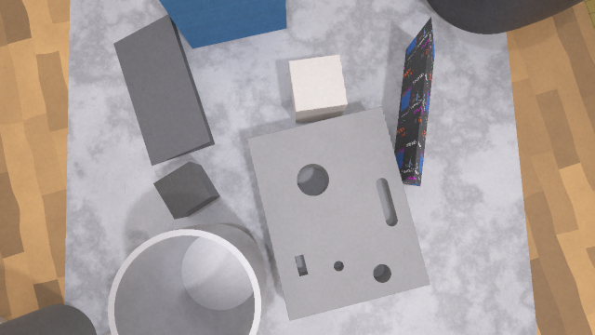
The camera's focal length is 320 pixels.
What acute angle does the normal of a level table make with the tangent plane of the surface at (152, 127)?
75 deg

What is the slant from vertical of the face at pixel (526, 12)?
7 deg

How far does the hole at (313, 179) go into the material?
0.036 meters

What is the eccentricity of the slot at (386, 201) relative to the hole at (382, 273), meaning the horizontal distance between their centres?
0.059 meters

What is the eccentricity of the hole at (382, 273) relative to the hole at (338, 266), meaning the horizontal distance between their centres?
0.036 meters

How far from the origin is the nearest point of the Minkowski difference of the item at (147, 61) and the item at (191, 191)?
0.015 meters

